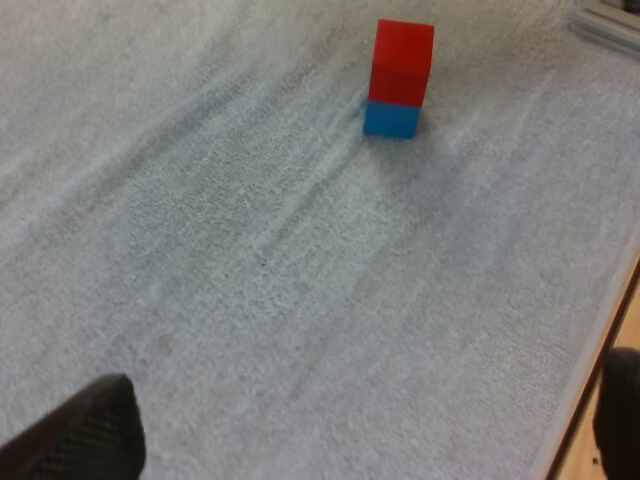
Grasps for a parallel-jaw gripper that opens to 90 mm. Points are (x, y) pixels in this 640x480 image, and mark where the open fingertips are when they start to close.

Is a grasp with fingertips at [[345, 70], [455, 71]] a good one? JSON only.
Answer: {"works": true}

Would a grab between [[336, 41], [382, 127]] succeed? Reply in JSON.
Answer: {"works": false, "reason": "slips"}

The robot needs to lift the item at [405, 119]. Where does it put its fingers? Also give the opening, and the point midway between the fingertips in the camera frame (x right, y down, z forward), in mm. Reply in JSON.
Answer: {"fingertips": [[356, 71], [441, 81]], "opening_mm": 61, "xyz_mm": [47, -125, 436]}

